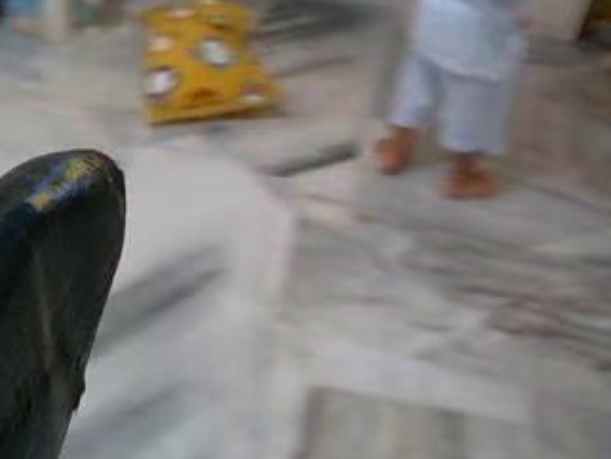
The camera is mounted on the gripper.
Going by depth from the camera, is pixel [305, 319] the nearer one relative to pixel [6, 338]?
No
So how far is pixel [187, 425] from pixel [6, 338], in centimetres?
99.4 cm
how far away is pixel [153, 439] from the camera in this shot
In centimetres, please.
100.8 cm
depth from camera for pixel [187, 425]
In centimetres, please.
102.7 cm
please estimate depth for pixel [257, 303]
In centimetres, please.
119.6 cm
Tell me how far into the scene pixel [478, 439] sits, measured from the camera. In centimetres, please.
107.2 cm
How much distance separates the camera from pixel [231, 408], in centimetres?
105.4 cm
